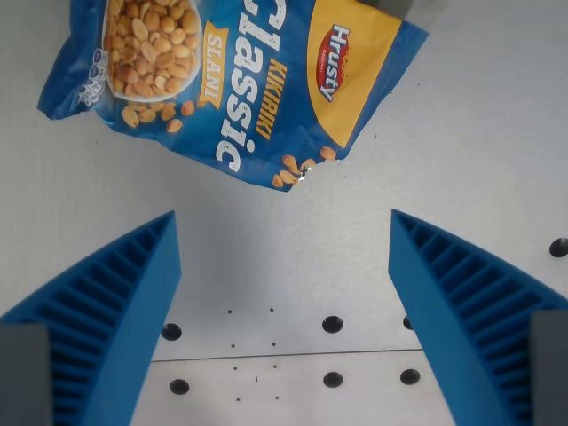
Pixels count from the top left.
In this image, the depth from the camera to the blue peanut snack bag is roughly 36.6 centimetres.
